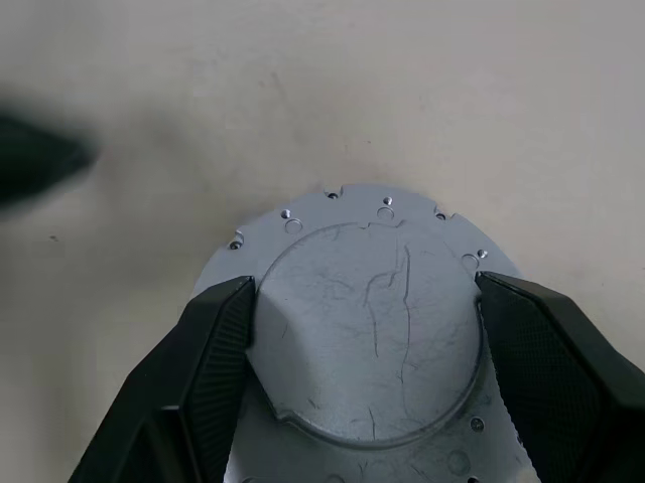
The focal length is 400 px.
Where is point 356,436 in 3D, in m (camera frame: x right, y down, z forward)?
(0.008, 0.039, 0.080)

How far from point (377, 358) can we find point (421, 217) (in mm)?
40

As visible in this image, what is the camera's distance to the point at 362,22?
19.5 centimetres

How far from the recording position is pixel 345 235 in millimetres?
101

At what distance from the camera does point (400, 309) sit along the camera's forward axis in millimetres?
92

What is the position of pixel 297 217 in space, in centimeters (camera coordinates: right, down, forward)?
(-0.5, -0.7, 10.6)

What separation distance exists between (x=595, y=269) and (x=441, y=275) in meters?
0.071

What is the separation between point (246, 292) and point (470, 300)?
0.172 ft

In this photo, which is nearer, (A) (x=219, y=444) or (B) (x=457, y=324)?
(A) (x=219, y=444)

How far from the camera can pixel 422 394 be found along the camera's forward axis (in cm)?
8.4

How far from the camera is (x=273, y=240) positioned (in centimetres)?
10.3

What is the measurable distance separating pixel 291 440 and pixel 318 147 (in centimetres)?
11.3

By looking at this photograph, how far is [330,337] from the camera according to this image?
0.294 ft

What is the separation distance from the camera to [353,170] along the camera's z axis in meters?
0.156

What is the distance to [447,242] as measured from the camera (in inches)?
4.05

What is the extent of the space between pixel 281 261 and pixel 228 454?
0.143 ft

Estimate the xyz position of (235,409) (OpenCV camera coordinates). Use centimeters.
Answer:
(-1.7, 3.4, 8.0)

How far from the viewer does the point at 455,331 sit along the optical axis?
0.297 ft

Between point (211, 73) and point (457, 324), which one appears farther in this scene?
point (211, 73)

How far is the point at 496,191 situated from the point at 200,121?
0.122 m

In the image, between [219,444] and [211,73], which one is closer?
[219,444]

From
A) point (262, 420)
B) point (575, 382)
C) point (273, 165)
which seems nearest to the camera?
point (575, 382)

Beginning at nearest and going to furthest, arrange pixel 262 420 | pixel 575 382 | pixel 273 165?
pixel 575 382 → pixel 262 420 → pixel 273 165
